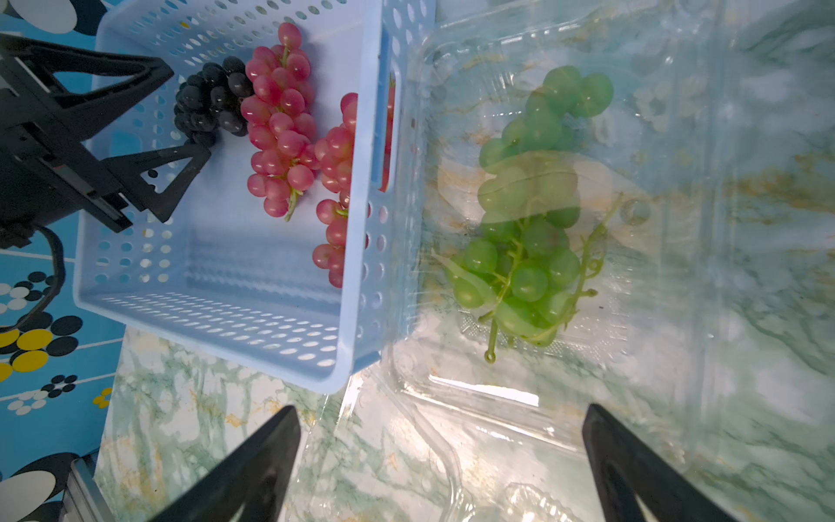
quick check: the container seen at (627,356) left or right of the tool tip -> Right.
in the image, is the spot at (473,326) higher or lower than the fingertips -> Higher.
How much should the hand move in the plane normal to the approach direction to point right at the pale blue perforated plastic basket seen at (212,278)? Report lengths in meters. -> Left 0.23 m, then down 0.07 m.
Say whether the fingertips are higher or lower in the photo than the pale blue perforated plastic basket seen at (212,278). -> Lower.
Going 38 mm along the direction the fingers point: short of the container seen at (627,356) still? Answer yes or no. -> Yes.
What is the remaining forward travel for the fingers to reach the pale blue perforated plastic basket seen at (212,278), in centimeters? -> Approx. 20 cm.
